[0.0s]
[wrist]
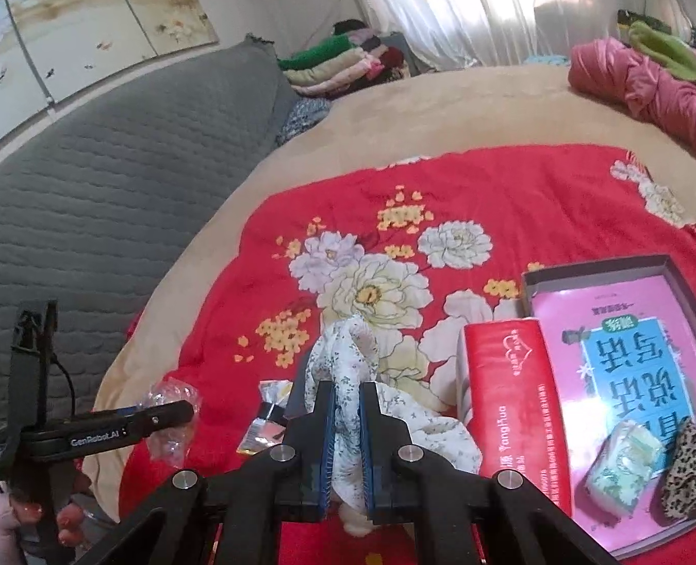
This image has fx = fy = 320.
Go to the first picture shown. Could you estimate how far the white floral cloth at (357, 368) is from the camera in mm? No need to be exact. approximately 121 millimetres
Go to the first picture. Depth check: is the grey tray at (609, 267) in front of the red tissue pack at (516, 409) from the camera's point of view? no
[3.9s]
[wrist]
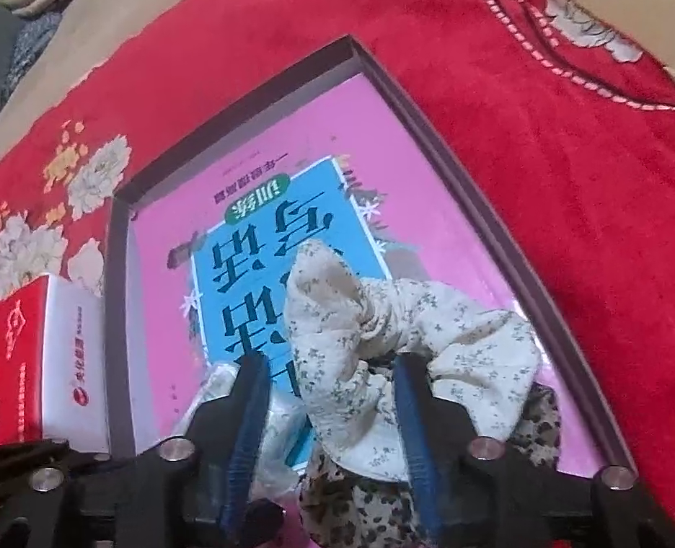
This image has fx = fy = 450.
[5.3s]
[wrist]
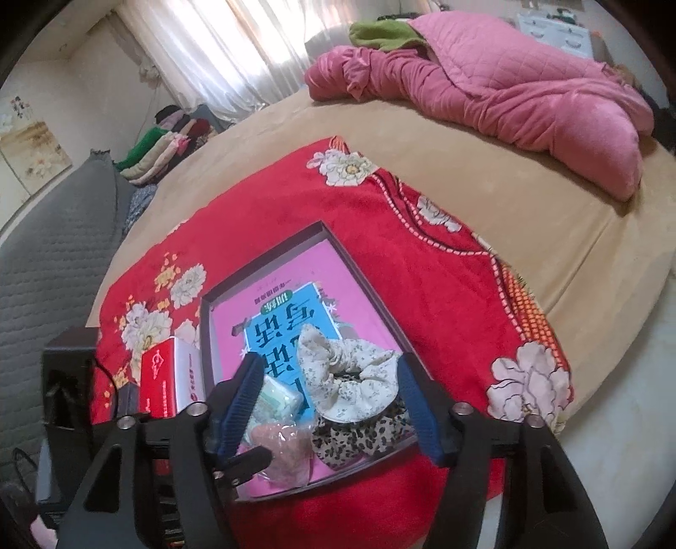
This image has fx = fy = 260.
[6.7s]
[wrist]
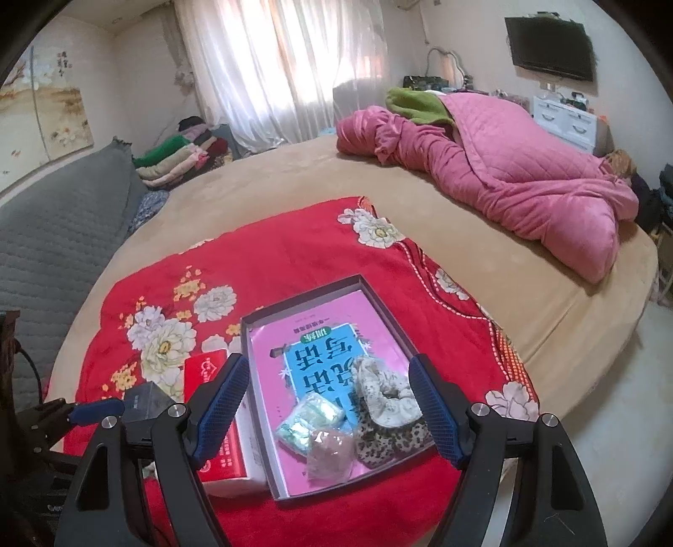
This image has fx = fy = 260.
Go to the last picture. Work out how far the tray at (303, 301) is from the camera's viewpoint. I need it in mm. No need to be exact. approximately 448 millimetres
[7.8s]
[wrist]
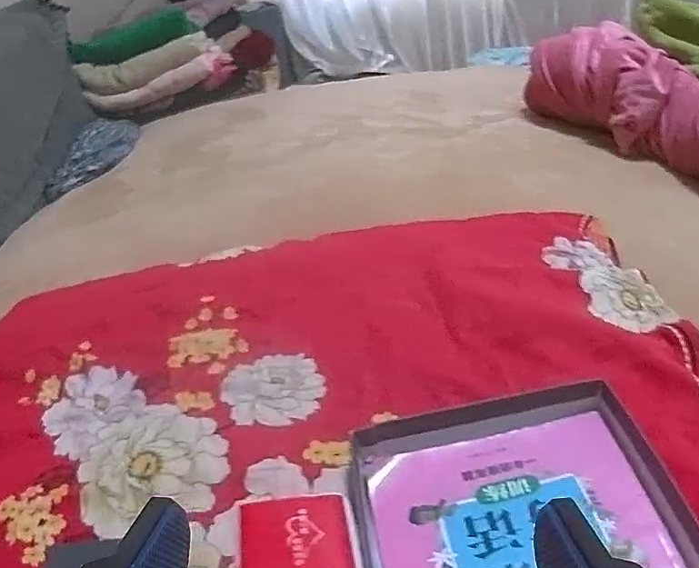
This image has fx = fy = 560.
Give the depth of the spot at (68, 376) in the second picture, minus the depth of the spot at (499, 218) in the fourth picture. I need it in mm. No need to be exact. -299 millimetres
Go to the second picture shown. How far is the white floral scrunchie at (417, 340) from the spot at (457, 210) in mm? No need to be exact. approximately 81 millimetres
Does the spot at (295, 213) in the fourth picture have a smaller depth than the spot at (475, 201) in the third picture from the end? no
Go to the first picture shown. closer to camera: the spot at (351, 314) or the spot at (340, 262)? the spot at (351, 314)
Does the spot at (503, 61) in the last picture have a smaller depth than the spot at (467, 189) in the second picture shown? no
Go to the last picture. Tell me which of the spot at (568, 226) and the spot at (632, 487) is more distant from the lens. the spot at (568, 226)
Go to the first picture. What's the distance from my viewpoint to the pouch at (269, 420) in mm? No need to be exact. approximately 313 millimetres
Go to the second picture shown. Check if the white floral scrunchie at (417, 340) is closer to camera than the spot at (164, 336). yes
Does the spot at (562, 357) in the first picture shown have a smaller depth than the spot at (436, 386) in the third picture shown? no
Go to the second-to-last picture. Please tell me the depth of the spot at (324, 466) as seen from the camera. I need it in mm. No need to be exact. approximately 226 millimetres
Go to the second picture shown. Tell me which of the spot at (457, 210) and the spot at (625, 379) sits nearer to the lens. the spot at (625, 379)
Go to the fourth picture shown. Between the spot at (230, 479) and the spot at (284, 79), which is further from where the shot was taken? the spot at (284, 79)
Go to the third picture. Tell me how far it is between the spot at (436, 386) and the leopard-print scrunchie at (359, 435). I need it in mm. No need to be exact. approximately 126 millimetres
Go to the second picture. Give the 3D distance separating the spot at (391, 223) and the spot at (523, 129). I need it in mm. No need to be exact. approximately 87 millimetres
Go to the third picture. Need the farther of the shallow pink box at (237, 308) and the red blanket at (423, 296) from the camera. the shallow pink box
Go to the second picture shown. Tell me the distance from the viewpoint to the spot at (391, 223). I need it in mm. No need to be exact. approximately 230 millimetres
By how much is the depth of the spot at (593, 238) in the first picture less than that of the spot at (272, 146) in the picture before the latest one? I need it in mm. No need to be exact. 1978 millimetres
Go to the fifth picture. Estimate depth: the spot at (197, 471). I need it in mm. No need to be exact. approximately 464 millimetres
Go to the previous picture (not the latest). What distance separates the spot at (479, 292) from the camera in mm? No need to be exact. approximately 406 millimetres
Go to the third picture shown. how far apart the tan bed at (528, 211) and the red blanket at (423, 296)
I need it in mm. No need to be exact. approximately 208 millimetres
